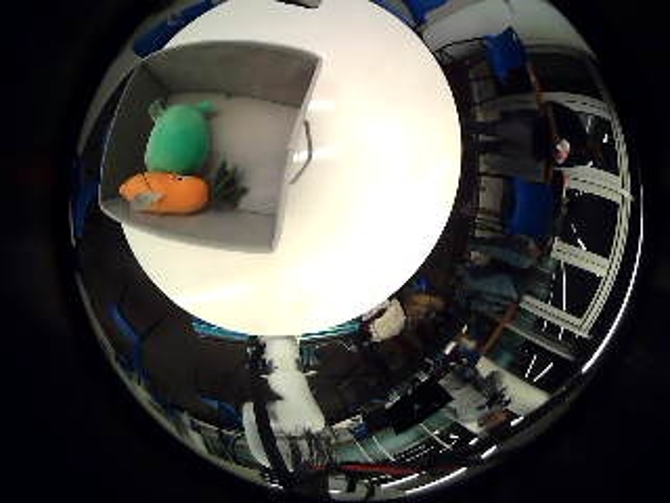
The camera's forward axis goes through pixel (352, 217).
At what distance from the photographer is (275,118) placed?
0.249 meters

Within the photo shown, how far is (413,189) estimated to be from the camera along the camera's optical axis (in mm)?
424

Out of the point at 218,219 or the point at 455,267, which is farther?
the point at 455,267

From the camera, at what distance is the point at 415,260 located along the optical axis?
486mm

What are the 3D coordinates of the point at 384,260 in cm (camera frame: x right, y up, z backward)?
(8.5, -13.8, -43.0)

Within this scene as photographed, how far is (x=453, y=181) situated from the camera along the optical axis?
0.493m

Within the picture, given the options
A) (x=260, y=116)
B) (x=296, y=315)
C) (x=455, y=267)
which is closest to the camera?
(x=260, y=116)

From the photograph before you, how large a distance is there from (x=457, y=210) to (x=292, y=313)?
6.966 ft

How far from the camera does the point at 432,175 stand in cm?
44.4

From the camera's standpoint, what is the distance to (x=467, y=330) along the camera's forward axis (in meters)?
0.929

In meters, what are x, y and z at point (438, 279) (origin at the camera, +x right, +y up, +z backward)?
(1.188, -0.949, -1.932)

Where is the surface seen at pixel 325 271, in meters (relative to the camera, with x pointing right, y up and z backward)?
(-0.070, -0.143, -0.362)

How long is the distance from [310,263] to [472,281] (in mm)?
1361

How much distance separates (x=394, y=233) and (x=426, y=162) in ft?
0.753

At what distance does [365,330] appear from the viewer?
1183 mm

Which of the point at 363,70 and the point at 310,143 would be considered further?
the point at 363,70

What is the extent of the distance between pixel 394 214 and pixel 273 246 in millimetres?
327

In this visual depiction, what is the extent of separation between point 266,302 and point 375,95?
1.874 feet

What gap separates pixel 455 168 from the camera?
1.600 ft

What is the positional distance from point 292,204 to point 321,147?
0.430 ft

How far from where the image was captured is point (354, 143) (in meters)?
0.332

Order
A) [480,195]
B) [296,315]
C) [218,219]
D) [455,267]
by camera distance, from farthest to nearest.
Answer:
[480,195], [455,267], [296,315], [218,219]

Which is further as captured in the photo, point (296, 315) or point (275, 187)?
point (296, 315)
